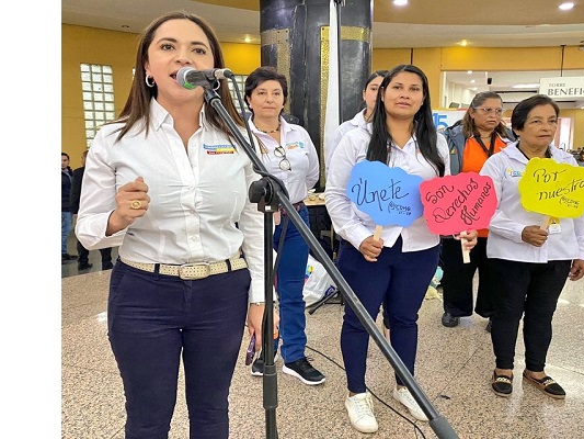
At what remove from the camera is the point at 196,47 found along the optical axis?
1.17 metres

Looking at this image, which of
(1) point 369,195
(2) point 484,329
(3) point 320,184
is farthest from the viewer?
(3) point 320,184

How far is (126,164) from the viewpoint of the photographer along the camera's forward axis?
115 centimetres

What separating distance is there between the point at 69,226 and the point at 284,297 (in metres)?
4.16

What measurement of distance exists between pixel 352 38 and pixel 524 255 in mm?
3076

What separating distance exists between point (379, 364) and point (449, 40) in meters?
8.23

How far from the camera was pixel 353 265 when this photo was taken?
1872 millimetres

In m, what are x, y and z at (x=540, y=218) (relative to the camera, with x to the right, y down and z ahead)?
(1.01, 0.00, 2.05)

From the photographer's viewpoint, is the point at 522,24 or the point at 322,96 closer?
the point at 322,96

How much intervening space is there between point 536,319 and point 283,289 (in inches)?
44.4

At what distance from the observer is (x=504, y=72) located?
11.2m

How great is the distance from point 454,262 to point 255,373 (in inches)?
53.7

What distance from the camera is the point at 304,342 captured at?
249cm

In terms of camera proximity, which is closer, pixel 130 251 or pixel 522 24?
pixel 130 251

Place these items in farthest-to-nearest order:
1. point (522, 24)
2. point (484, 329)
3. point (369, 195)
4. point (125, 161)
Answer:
point (522, 24) → point (484, 329) → point (369, 195) → point (125, 161)

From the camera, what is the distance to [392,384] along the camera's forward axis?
2319 millimetres

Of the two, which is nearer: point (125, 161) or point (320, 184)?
point (125, 161)

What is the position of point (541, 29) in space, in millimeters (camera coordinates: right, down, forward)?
(4151, -3170, 8419)

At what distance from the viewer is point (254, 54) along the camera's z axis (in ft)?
31.9

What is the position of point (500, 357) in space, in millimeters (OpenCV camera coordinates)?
(919, 609, 2254)

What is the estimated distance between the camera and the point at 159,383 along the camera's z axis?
47.5 inches

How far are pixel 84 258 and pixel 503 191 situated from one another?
4.53 metres

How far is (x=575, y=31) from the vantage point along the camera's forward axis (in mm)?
8461
